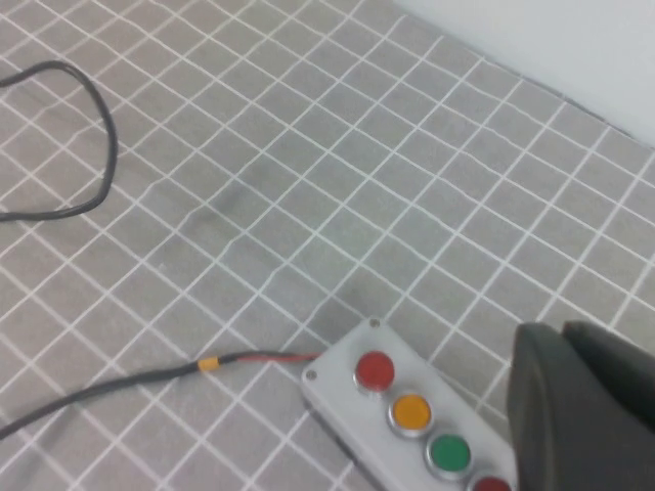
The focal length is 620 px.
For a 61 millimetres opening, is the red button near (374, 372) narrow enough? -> yes
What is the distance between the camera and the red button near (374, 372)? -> 407 millimetres
